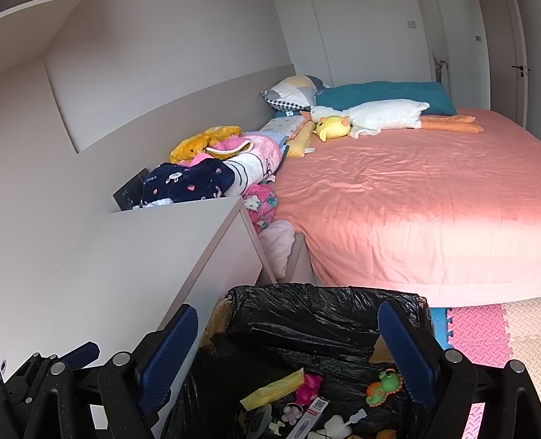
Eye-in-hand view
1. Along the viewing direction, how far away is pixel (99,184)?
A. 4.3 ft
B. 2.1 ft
B.
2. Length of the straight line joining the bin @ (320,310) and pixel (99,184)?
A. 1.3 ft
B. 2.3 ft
B.
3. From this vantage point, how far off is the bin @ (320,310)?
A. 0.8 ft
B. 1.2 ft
B.
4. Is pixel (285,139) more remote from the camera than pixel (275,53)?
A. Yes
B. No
B.
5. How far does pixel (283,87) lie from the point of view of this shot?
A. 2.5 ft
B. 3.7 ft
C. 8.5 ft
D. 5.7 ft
D.
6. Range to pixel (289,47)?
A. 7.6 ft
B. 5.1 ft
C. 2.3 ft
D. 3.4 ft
A.
